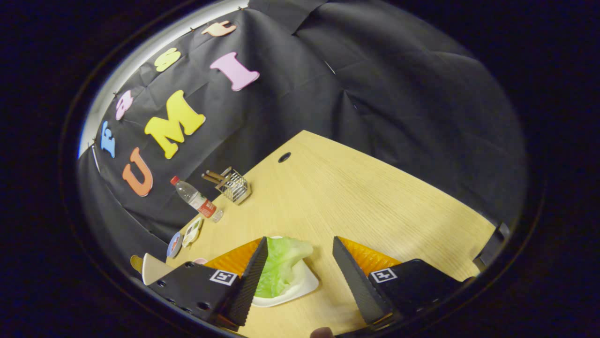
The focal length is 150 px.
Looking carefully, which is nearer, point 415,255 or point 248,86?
point 415,255

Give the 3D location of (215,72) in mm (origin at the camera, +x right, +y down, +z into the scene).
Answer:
(-484, -613, 527)

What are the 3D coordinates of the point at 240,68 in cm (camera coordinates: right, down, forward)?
(-34.1, -62.7, 56.5)

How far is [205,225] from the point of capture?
48.3 centimetres

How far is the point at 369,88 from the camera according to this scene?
0.535 m

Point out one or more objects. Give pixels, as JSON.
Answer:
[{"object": "white tray", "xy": [304, 284]}]

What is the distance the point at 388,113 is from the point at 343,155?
42.6 centimetres

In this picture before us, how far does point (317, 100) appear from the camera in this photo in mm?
756

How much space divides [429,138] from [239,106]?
90.9 centimetres

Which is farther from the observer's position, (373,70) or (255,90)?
(255,90)

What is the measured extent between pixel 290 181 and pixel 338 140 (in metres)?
0.595

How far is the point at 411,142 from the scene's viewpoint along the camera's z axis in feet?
1.784

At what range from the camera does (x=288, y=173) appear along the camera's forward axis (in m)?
0.443

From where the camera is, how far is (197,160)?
689 millimetres

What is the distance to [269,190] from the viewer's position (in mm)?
425

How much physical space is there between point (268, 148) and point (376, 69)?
0.704m

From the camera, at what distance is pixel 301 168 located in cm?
42.6

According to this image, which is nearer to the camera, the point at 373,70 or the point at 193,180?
the point at 373,70
